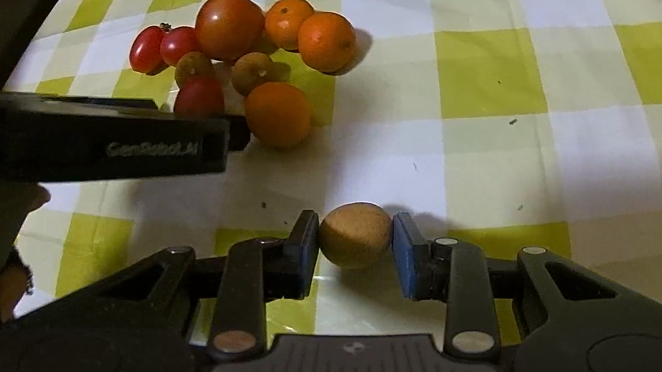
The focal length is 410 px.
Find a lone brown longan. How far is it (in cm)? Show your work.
Position in the image: (354, 235)
Edges: (355, 202), (355, 268)
Size in the image = 268 - 202 = 66 px
Real size ≈ 2.3 cm
Distance = focal length · real size / size in the image = 410 · 2.3 / 66 = 14.3 cm
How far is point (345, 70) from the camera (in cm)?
22.8
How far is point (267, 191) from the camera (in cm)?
20.0
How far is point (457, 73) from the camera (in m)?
0.212
